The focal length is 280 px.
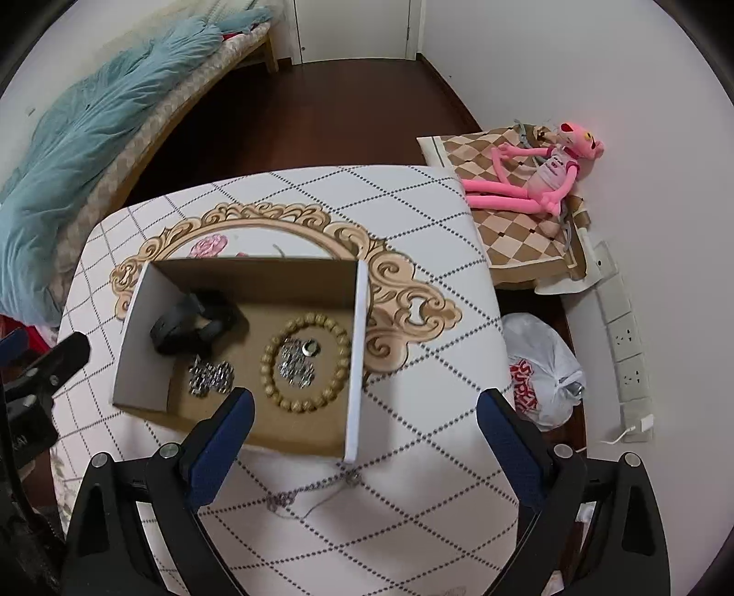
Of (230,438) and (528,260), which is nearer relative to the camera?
(230,438)

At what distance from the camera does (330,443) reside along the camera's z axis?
19.3cm

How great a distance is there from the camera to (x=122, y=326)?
0.751ft

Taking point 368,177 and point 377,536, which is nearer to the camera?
point 377,536

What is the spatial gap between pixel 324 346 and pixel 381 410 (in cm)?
6.6

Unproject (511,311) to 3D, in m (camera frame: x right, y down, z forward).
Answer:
(0.373, 0.000, 0.650)

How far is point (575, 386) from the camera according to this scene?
45.6 cm

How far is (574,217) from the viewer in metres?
0.499

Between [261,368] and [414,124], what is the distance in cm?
126.6

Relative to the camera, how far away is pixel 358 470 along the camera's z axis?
0.187 m

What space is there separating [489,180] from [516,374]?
46.2cm

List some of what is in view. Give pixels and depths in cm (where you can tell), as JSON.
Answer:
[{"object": "small ring", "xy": [311, 347]}, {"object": "power strip", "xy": [628, 349]}, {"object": "wooden bead bracelet", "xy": [341, 366]}, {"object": "white plastic bag", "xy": [542, 366], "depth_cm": 48.4}, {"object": "pink plush toy", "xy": [542, 178], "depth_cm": 49.7}, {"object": "black watch band", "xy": [193, 328]}]

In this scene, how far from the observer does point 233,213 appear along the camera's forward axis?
28.1 centimetres

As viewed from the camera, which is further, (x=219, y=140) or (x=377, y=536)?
(x=219, y=140)

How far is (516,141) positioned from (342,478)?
0.850 meters

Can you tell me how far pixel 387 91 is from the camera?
3.969 ft

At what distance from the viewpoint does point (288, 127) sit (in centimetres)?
105.5

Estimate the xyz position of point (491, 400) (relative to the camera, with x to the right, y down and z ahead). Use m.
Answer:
(0.048, 0.034, 0.097)
